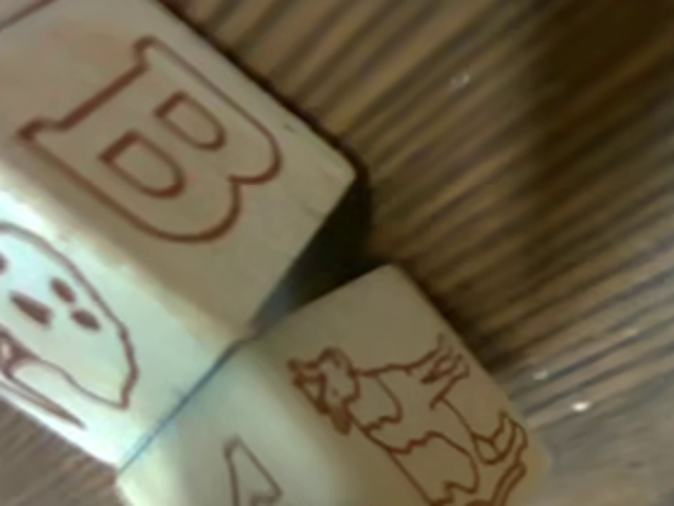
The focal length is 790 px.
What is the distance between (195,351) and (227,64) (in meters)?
0.032

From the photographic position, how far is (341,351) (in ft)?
0.270

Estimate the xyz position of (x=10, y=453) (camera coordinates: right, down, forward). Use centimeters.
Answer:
(-6.1, 3.8, 16.2)

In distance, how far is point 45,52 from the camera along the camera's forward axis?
0.076 metres

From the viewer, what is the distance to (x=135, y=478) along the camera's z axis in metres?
0.085

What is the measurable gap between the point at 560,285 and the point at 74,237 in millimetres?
51

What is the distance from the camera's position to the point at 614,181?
79 millimetres

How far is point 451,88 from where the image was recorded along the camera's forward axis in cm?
8.0

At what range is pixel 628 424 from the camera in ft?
0.320

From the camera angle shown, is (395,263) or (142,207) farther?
(395,263)

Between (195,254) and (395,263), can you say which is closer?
(195,254)

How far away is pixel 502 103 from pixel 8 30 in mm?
44

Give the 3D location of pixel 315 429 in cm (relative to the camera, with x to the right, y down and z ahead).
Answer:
(-0.2, 1.7, 7.6)

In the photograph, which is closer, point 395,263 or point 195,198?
point 195,198

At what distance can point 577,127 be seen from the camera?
3.03 inches

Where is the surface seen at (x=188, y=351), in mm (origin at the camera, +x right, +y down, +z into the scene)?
(-12, 9, 71)

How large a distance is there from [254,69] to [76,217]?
0.093 feet

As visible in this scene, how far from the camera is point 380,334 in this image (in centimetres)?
8.6

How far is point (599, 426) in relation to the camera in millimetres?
100

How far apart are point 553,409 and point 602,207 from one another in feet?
0.107
